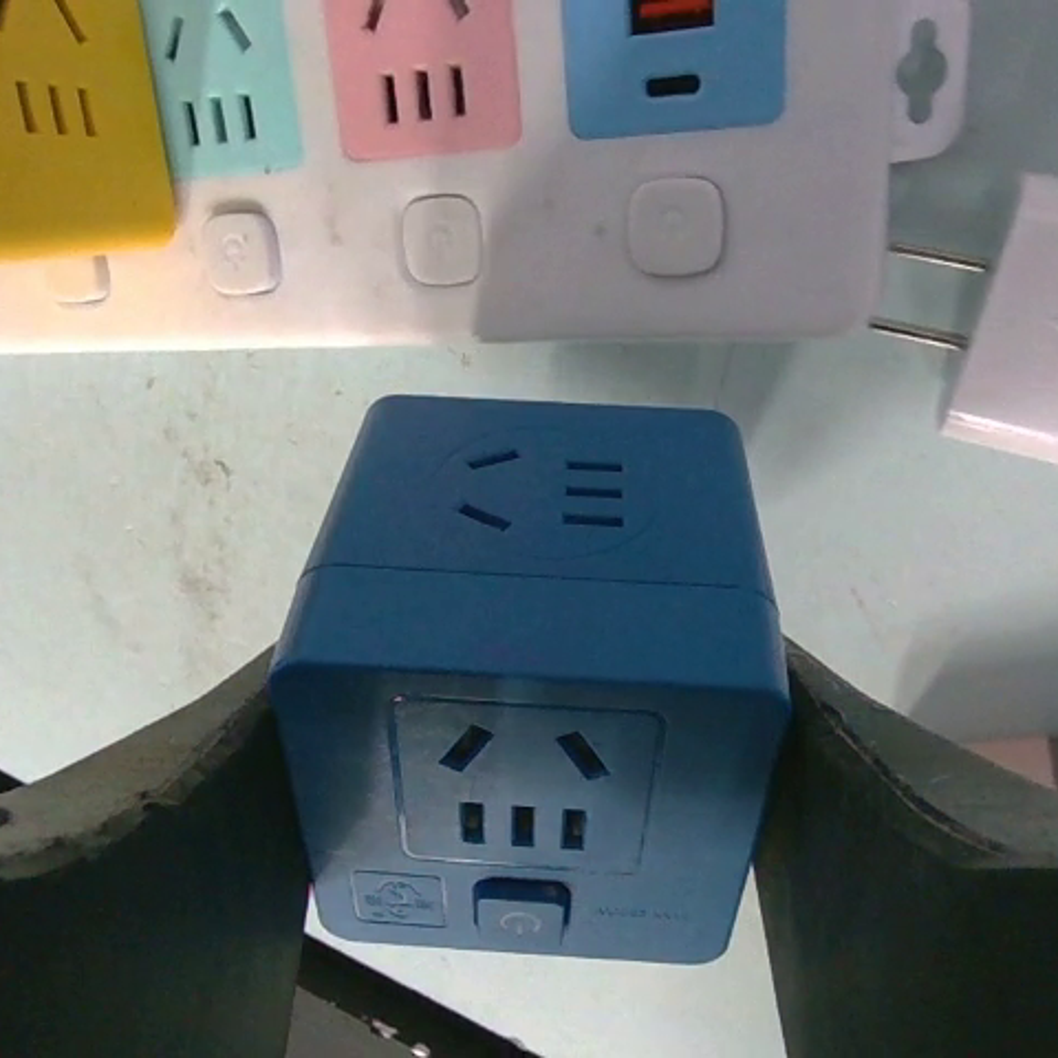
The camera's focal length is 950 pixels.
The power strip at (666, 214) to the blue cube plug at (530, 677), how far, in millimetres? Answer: 87
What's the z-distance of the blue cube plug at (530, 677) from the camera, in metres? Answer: 0.100
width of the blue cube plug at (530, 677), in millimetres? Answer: 55
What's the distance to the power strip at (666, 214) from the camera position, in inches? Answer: 6.0
